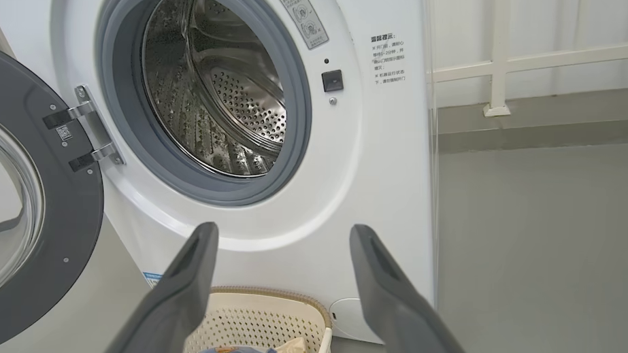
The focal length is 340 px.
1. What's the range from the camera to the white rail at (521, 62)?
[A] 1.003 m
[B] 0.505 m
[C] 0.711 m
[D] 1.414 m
A
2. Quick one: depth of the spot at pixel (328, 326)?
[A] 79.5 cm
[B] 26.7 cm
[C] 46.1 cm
C
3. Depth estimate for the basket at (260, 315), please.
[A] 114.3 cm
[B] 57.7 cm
B
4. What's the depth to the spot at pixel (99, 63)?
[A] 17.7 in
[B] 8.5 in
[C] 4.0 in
A
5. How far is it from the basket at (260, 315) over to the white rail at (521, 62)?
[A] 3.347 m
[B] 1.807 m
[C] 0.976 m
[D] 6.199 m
C
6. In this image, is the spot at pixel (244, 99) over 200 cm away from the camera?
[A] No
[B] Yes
A
